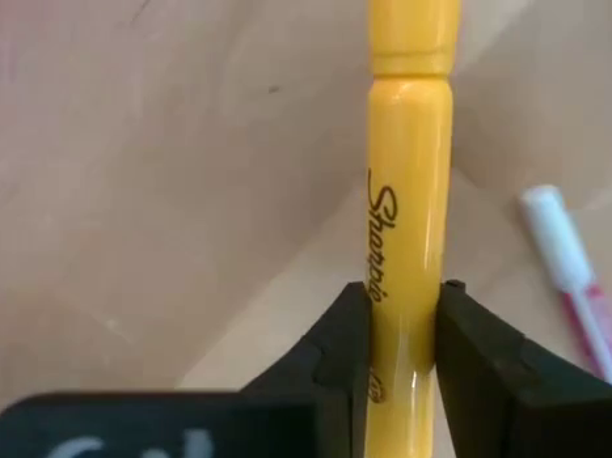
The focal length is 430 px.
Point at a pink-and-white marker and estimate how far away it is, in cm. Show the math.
Position in the image: (552, 227)
Endpoints: (563, 299), (596, 284)
Size in pixels = sqrt((596 - 563)^2 + (299 - 284)^2) = 36 px
Real size ≈ 1.0 cm
Distance = focal length * real size / size in pixels = 430 * 1.0 / 36 = 11.9 cm
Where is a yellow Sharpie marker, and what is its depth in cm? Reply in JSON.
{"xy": [412, 24], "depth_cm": 7.3}
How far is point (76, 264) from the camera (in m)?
0.115
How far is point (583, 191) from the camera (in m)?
0.110
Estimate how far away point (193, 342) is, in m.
0.121
